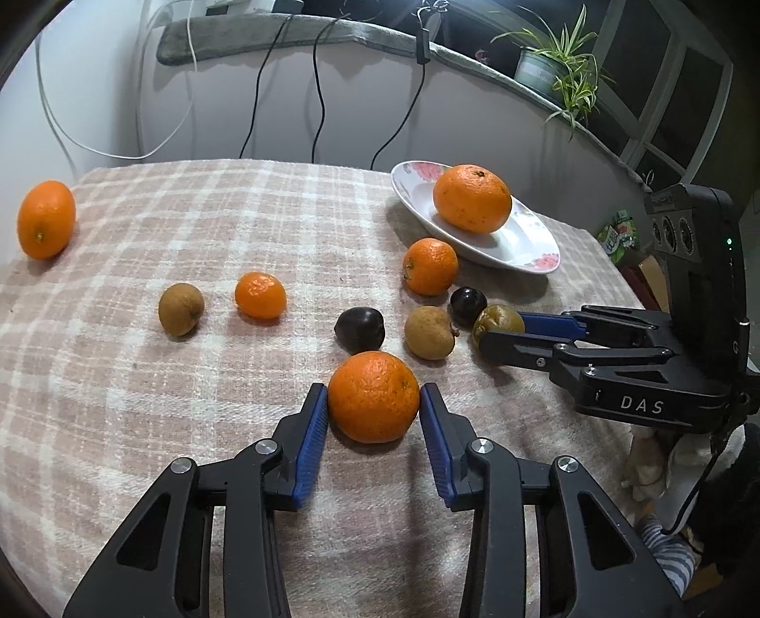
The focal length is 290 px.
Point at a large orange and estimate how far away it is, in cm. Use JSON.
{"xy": [373, 391], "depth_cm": 10.2}
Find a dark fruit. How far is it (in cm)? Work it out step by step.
Pixel: (360, 329)
Endpoints: (335, 333), (384, 325)
Apparent size = √((384 − 335)² + (333 − 325)²) = 50 px
True size ≈ 2.4 cm
Depth = focal length × true size / apparent size = 290 × 2.4 / 50 = 13.9 cm
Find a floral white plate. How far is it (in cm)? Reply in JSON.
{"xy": [523, 245], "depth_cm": 26.1}
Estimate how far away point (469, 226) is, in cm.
23.5
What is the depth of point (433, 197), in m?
0.24
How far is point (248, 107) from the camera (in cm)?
34.3
